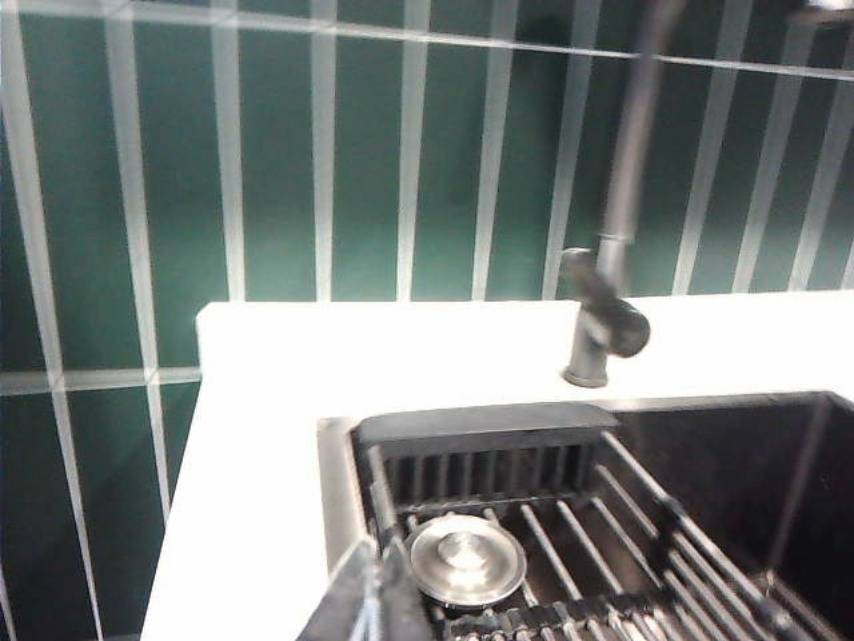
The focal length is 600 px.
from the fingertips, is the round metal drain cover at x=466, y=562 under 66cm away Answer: Yep
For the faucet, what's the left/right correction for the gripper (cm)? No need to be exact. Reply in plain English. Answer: Seen from the wrist camera, the faucet is offset from the fingertips by 14cm right.
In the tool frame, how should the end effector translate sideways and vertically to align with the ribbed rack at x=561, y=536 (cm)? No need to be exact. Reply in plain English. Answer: To line the gripper up with the ribbed rack at x=561, y=536 in its own frame, it should move 10cm right and 30cm down.
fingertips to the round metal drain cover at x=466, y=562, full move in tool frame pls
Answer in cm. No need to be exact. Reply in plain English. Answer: Using the gripper's own axes, the move from the fingertips to the round metal drain cover at x=466, y=562 is 3cm right, 26cm down and 22cm forward.
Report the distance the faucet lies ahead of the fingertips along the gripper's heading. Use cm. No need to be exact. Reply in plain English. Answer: The forward offset of the faucet from the gripper's fingertips along the gripper's pointing direction is 37cm.
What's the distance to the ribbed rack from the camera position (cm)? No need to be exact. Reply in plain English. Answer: The distance from the camera to the ribbed rack is 48cm.
